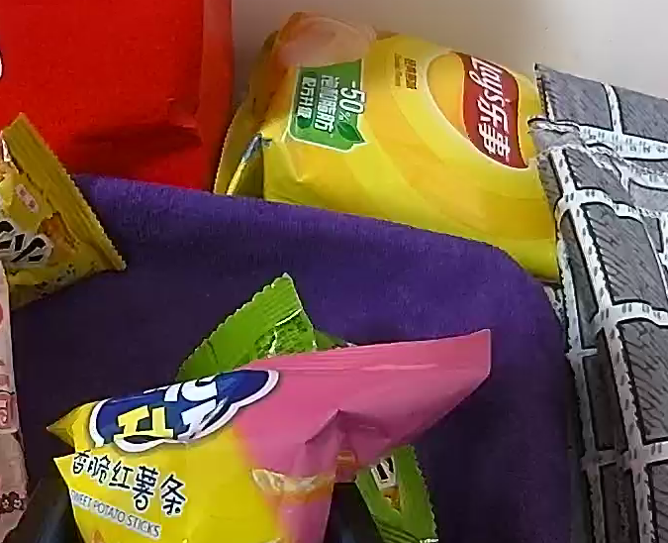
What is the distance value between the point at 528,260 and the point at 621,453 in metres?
0.093

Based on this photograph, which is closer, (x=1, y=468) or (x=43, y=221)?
(x=1, y=468)

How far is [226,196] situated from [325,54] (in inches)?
3.26

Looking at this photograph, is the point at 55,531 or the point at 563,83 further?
the point at 563,83

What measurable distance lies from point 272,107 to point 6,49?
3.92 inches

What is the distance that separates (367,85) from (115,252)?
0.119 metres

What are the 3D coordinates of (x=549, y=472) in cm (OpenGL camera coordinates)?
(6.6, -5.6, -16.5)

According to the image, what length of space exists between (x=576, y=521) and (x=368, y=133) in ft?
0.521

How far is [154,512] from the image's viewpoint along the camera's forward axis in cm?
8.6

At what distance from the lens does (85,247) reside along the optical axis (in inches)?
8.01

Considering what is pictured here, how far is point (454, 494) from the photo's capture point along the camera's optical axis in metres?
0.173

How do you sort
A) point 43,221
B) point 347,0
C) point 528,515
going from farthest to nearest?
1. point 347,0
2. point 43,221
3. point 528,515

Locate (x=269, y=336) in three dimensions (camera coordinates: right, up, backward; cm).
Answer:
(-1.5, -1.5, -14.5)

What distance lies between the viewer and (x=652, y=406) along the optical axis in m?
0.157

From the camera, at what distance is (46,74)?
0.171 m

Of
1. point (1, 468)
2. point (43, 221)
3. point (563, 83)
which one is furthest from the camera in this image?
point (563, 83)

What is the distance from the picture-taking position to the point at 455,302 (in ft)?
0.676

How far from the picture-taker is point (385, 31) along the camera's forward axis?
271 millimetres

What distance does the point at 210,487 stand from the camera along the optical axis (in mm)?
87

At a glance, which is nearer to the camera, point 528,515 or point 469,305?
point 528,515

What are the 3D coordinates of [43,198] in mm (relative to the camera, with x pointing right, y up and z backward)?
(-92, 25, -180)

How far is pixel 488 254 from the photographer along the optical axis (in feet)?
0.699

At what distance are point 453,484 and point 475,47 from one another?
221 mm
